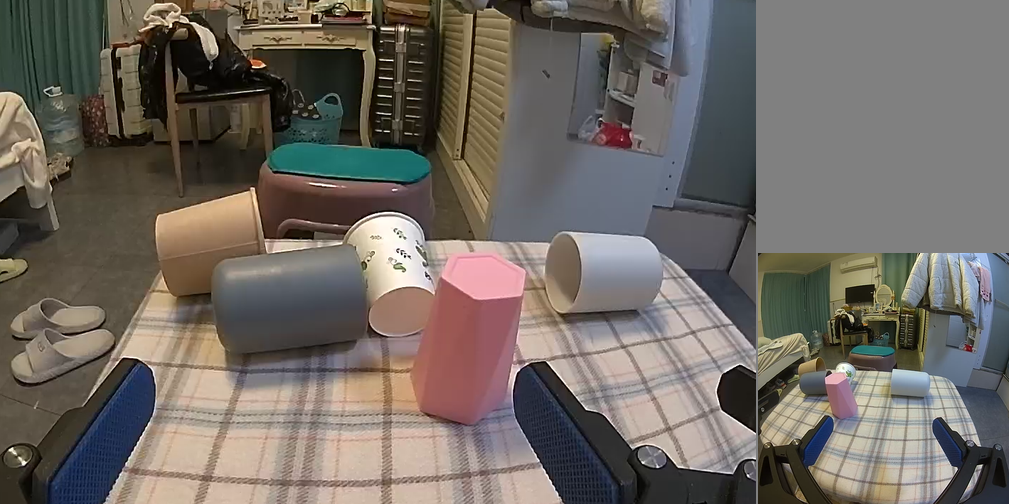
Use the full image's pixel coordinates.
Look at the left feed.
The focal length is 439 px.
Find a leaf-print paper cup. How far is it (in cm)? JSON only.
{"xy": [396, 271], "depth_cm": 31.6}
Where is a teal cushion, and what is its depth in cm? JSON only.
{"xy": [349, 163], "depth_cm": 82.2}
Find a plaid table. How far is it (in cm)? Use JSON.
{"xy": [334, 471], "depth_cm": 22.5}
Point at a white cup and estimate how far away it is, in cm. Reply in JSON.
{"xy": [605, 271], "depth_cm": 31.5}
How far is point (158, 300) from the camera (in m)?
0.366
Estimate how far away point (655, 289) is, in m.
0.319
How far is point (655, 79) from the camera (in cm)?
106.8
